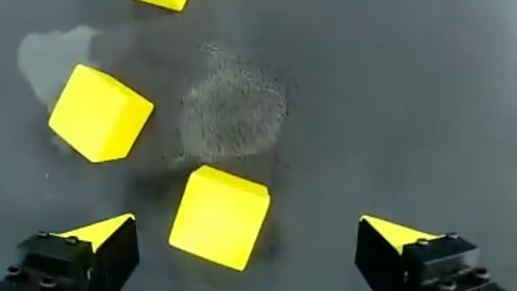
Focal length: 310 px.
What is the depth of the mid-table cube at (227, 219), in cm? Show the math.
True size ≈ 3.1 cm
Edge pixels: (180, 203), (259, 231)
Apparent size = √((259 - 180)² + (231 - 203)²) = 84 px
Distance from the camera = focal length · true size / apparent size = 310 · 3.1 / 84 = 11.4 cm
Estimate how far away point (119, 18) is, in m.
0.144
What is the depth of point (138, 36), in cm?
14.3
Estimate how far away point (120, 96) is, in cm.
11.1
